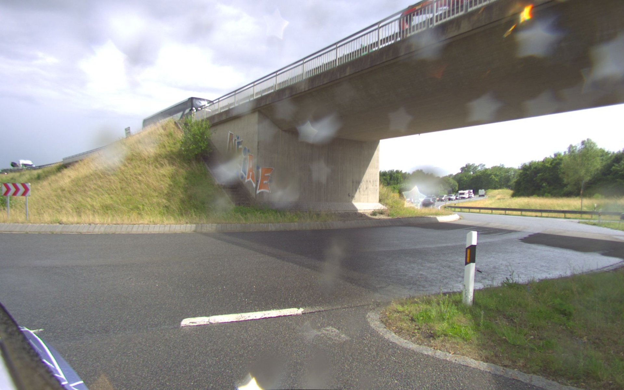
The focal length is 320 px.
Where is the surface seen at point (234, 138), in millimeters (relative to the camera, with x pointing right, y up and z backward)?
(-4555, 3361, -20302)

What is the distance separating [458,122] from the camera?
58.5 feet

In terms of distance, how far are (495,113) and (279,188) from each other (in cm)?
1194

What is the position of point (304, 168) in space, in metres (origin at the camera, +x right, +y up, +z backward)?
(-0.21, 1.59, -20.65)

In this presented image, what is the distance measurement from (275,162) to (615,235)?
53.4ft

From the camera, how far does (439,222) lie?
1758 cm

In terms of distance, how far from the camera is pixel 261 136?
18.5 metres

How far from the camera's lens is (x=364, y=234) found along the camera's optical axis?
38.0 ft

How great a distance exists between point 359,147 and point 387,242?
15.0m

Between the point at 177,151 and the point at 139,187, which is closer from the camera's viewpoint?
the point at 139,187

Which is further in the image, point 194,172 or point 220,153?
point 220,153

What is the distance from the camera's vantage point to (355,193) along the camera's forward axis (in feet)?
78.2

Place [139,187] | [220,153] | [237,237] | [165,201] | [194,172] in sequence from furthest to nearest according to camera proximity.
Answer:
[220,153]
[194,172]
[139,187]
[165,201]
[237,237]

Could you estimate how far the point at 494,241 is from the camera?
1068cm

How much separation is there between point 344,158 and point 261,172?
7.04 m

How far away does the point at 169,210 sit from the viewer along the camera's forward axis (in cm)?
1540

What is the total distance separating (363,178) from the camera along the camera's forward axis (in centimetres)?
2440

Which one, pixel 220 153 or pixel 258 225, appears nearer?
pixel 258 225

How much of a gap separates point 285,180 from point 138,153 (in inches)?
359

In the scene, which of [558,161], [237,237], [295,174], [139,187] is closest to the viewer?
[237,237]

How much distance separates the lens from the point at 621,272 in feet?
21.8

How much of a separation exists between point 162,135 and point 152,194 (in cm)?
656

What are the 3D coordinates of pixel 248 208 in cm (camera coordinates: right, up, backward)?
(-302, -71, -1663)
